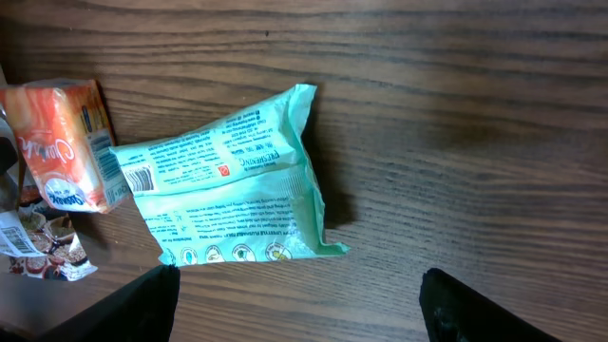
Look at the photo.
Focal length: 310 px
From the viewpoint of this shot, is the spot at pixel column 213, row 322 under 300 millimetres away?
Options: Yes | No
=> Yes
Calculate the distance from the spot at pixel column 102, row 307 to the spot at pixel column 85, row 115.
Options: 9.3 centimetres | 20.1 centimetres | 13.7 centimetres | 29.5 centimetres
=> 13.7 centimetres
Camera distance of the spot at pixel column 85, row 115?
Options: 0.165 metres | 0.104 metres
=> 0.165 metres
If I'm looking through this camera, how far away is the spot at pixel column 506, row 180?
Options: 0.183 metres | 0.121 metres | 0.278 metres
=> 0.121 metres
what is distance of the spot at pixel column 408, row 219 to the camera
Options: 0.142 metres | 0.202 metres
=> 0.142 metres
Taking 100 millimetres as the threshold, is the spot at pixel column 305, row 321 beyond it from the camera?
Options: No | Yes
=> Yes
